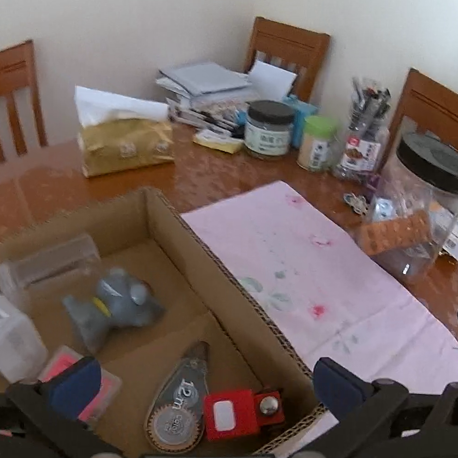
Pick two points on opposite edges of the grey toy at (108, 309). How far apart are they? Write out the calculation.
Actual size ≈ 6.4 cm
Edge pixels: (74, 330), (147, 286)
Size in pixels = √((147 − 74)² + (330 − 286)²) = 85 px
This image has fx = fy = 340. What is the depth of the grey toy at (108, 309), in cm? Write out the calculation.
Depth = focal length × actual size / size in pixels = 340 × 6.4 / 85 = 25.6 cm
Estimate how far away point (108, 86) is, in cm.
107.8
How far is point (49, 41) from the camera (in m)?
0.83
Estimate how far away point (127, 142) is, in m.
0.43
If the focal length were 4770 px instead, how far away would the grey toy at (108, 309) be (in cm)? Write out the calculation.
Depth = focal length × actual size / size in pixels = 4770 × 6.4 / 85 = 359.2 cm
